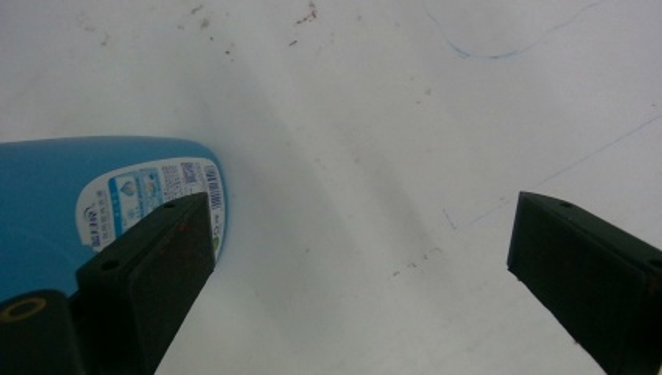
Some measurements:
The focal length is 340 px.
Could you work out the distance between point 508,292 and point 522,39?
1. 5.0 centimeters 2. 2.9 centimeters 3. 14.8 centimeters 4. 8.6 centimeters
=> 3.
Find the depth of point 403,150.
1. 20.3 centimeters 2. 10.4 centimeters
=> 1.
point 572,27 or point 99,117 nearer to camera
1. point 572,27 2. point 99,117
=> 1.
